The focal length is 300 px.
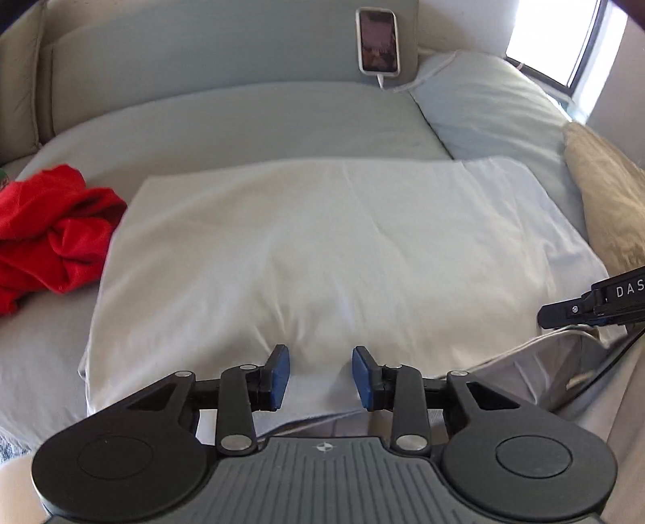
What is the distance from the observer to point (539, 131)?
0.324 m

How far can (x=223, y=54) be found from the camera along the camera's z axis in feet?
1.451

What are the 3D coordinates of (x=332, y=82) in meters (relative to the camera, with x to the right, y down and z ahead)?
(0.011, -0.389, 0.487)

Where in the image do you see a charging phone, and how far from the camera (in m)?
[379,41], 0.451 m

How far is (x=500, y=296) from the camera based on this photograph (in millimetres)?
199

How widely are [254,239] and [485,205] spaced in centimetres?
23.2

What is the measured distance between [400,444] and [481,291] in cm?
17.3

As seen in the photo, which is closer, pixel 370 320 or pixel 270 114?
pixel 370 320

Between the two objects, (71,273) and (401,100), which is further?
(401,100)

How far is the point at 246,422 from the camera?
2.67 inches

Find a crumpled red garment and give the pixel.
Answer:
(48,234)

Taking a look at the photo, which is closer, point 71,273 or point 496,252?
point 71,273

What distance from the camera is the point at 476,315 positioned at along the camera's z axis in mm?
185

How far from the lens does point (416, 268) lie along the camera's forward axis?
0.207 meters

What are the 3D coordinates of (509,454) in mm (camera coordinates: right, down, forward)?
(42, 39, 50)

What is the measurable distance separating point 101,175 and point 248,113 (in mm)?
231

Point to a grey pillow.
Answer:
(484, 105)

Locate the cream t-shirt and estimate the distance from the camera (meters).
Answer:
(323, 250), 0.207 meters

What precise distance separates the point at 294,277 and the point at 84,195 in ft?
0.666

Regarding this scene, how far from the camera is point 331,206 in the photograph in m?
0.242

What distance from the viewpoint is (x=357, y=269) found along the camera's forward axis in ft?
0.648
